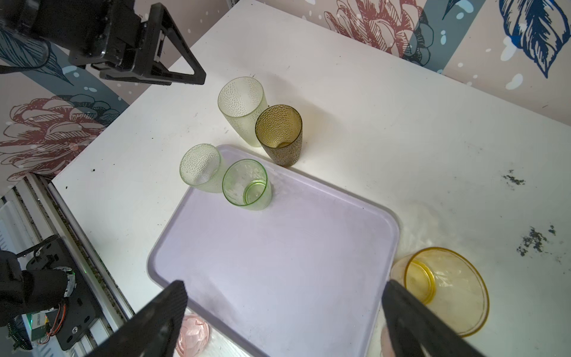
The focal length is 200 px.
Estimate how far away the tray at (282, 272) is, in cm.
34.1
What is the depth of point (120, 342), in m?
0.061
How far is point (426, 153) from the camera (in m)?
0.366
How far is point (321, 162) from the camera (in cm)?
39.1
